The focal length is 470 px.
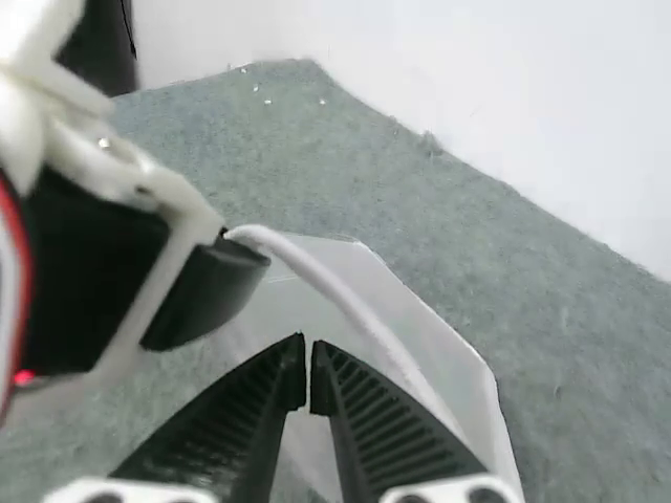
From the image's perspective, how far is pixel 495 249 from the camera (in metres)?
0.486

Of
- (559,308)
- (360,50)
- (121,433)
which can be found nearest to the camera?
(121,433)

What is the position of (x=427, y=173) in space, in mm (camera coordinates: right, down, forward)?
(98, -94, 563)

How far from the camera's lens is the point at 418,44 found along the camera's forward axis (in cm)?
57.7

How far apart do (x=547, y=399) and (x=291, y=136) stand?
40.4 cm

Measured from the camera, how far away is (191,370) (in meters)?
0.312

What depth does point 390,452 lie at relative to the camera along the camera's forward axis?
0.087 metres

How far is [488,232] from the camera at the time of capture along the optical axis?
1.663ft

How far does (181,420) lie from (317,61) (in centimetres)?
70.3

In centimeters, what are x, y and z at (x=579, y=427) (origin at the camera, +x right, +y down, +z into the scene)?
(17.7, 13.2, 35.8)

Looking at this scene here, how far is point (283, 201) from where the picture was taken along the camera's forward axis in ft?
1.629

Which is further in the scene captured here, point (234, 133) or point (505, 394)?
point (234, 133)

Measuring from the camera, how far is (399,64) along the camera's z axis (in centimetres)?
61.3

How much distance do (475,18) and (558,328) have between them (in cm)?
33.7

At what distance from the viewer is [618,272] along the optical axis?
0.486m

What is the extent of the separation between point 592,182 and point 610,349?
19.3 centimetres

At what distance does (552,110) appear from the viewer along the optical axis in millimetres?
506

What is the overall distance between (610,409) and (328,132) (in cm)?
42.5

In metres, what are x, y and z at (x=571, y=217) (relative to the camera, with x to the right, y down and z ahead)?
(0.261, -0.040, 0.546)

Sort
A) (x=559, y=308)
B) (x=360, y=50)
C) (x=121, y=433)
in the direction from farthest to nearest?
(x=360, y=50)
(x=559, y=308)
(x=121, y=433)

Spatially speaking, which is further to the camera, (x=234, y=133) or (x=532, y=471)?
(x=234, y=133)

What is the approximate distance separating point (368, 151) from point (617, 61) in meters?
0.270

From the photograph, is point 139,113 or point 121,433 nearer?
point 121,433
